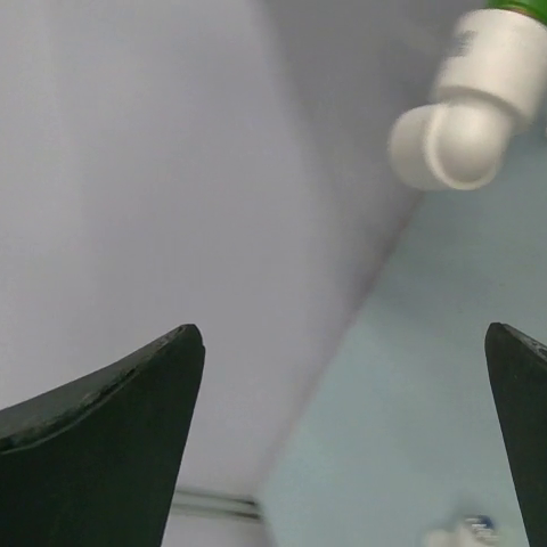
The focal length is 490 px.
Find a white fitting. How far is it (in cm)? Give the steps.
Pixel: (449, 139)
Edges: (435, 80), (518, 131)
Apparent span = √((518 − 435)² + (131 − 80)²) = 97 px
Physical span ≈ 3.5 cm
Depth = focal length × physical span ÷ apparent span = 490 × 3.5 ÷ 97 = 17.7 cm
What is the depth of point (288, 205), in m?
0.732
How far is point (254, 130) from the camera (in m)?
0.677
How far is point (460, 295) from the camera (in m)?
0.656
